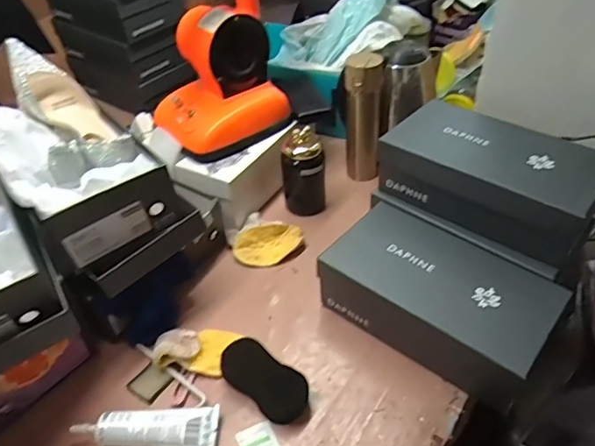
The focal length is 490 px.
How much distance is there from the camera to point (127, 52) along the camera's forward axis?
1.068 meters

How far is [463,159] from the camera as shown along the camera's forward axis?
70.8 centimetres

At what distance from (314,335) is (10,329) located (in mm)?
379

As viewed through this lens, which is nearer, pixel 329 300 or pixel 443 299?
pixel 443 299

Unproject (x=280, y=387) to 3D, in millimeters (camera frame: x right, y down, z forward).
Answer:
(-21, 212, 628)

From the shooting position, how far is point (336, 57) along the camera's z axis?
1.021m

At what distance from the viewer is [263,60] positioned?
877mm

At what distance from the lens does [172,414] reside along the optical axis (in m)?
0.600

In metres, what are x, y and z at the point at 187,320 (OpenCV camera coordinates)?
(-0.168, 0.149, 0.751)

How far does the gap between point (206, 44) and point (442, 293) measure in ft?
1.773

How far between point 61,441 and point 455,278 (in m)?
0.537

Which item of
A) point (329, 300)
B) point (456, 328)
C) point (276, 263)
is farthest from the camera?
point (276, 263)

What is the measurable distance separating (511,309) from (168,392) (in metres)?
0.455

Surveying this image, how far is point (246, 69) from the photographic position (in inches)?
34.04

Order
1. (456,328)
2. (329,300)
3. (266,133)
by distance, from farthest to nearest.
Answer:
(266,133) → (329,300) → (456,328)

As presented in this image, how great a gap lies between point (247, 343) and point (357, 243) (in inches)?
8.11

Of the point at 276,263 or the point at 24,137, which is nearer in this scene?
the point at 24,137

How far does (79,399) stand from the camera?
645 millimetres

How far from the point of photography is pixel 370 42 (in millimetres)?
976

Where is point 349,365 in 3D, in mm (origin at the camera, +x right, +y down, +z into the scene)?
(72, 197, 671)

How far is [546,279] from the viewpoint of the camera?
0.632 meters

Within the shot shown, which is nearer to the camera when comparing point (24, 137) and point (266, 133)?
point (24, 137)

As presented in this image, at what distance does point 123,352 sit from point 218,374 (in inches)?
5.70
